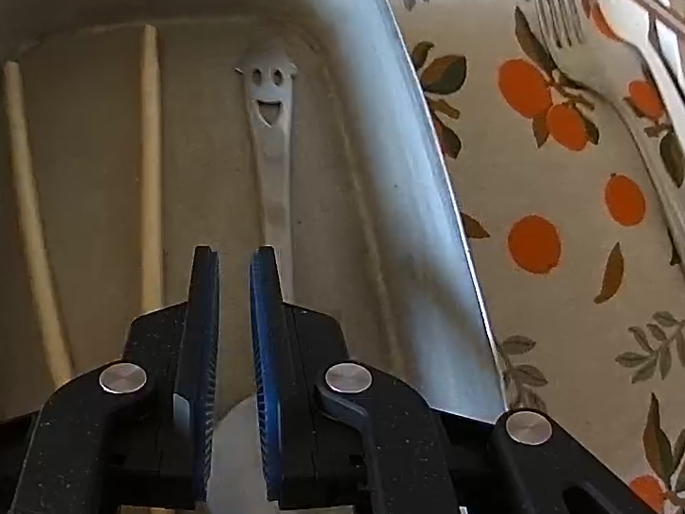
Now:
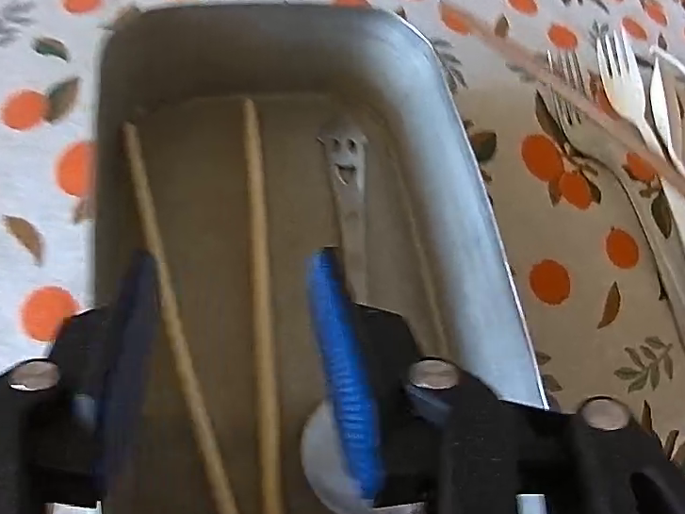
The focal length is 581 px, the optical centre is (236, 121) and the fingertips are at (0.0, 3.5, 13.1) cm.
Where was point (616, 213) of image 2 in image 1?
[618, 156]
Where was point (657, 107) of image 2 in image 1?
[662, 28]
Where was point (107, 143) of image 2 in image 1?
out of view
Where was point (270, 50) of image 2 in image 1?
out of view
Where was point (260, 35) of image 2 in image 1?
out of view
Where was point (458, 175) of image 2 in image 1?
[401, 108]
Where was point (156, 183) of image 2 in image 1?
[36, 130]
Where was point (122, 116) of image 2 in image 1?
[0, 52]
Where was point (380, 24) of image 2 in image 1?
out of view
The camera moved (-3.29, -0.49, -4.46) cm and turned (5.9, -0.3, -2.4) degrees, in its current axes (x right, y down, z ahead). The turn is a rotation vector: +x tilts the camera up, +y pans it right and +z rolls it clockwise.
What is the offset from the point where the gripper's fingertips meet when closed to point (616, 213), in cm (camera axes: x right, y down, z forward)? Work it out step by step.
Match in image 1: (618, 156)
Lens distortion: too large to triangulate
Depth by eye ≈ 23.0 cm
Right of the camera ≈ 18.0 cm
Down from the camera ≈ 4.4 cm
Offset = (right, down, depth) − fingertips = (18.0, 4.4, 23.0) − (0.0, 3.5, 13.1) = (18.0, 0.9, 9.9) cm
Between the fingers? no
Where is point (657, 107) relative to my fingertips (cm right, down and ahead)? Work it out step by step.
Match in image 1: (662, 28)
Lens distortion: too large to triangulate
Depth by eye ≈ 25.4 cm
Right of the camera ≈ 22.8 cm
Down from the camera ≈ -0.8 cm
Offset = (right, down, depth) − fingertips = (22.8, -0.8, 25.4) − (0.0, 3.5, 13.1) = (22.8, -4.3, 12.3) cm
Between the fingers? no
